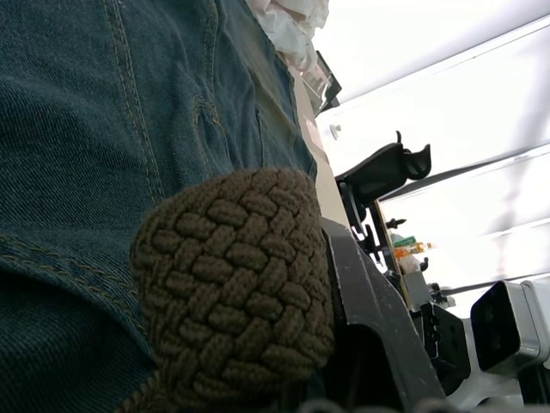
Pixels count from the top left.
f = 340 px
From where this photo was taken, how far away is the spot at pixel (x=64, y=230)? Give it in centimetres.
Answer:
~11.2 cm
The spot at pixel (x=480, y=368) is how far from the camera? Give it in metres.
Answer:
~0.199 m
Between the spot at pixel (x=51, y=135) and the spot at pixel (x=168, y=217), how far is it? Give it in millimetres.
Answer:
~88 mm
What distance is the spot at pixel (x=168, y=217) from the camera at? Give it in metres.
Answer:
~0.063 m
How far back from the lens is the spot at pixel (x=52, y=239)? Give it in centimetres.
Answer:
~10.6 cm
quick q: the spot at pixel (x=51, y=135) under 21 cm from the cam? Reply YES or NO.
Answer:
YES
